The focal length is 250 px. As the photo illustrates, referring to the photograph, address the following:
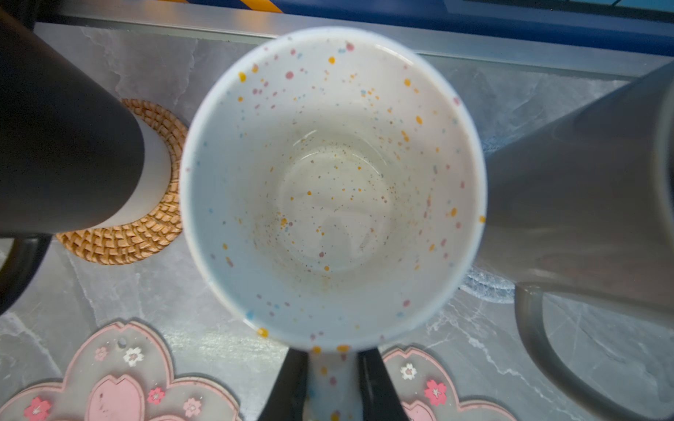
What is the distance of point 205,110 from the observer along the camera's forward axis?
66 millimetres

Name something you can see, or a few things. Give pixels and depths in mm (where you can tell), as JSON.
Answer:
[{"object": "grey cup", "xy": [580, 196], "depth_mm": 78}, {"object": "white speckled cup", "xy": [333, 185]}]

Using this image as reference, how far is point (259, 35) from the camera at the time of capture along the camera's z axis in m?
0.200

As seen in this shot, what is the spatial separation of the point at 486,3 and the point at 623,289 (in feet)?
0.687

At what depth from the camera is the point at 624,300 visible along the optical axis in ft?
0.257

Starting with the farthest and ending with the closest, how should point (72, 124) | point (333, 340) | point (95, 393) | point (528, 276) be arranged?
point (95, 393) > point (528, 276) > point (72, 124) > point (333, 340)

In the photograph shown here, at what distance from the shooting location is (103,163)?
0.109 m

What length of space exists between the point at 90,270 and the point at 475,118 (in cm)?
29.3

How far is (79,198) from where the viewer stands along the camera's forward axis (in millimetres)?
106

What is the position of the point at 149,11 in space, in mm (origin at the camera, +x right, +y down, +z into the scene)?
(-156, -155, 196)

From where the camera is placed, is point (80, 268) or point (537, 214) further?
point (80, 268)

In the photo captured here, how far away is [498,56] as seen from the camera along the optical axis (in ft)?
0.652

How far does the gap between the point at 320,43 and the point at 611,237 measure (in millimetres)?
98

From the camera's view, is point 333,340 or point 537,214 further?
point 537,214

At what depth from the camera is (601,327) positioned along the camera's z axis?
0.589 feet

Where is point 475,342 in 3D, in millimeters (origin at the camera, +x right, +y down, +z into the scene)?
(95, 85, 174)

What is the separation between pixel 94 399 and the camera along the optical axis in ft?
0.524

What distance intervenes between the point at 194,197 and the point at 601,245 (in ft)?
0.390
